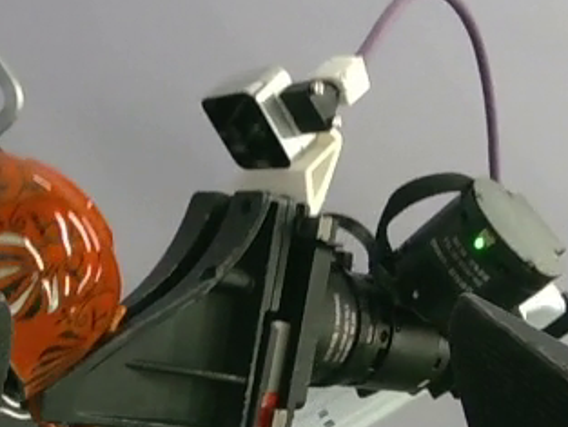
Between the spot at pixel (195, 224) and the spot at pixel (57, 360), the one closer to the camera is the spot at pixel (57, 360).
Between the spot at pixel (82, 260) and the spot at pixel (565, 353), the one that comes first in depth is the spot at pixel (565, 353).
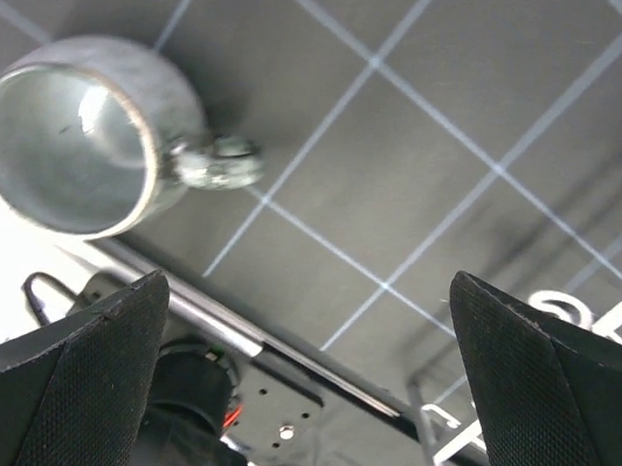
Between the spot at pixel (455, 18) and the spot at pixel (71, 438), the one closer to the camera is the spot at pixel (71, 438).
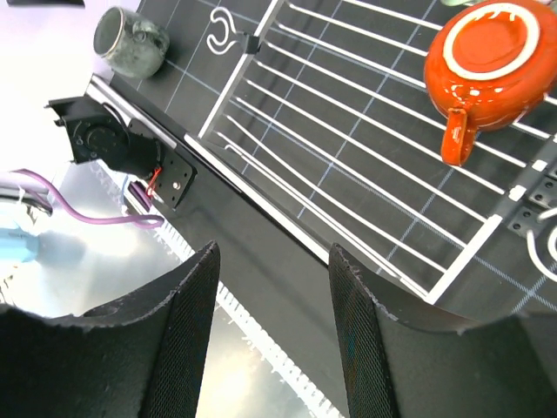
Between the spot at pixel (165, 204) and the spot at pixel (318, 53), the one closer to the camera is the spot at pixel (318, 53).
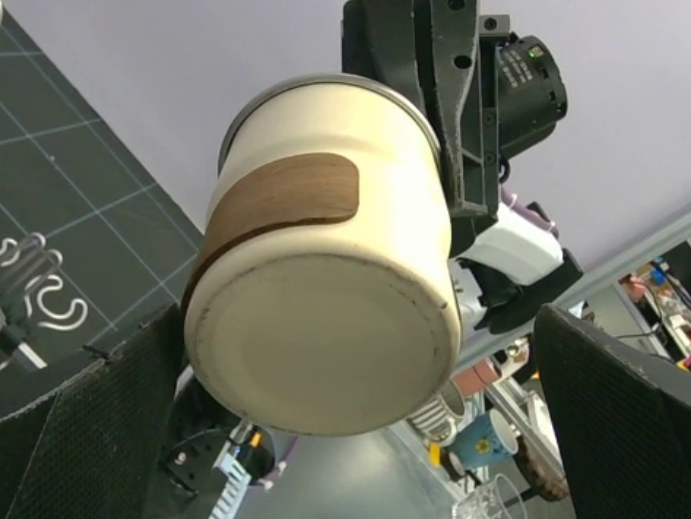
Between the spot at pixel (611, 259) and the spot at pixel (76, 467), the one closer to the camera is the spot at pixel (76, 467).
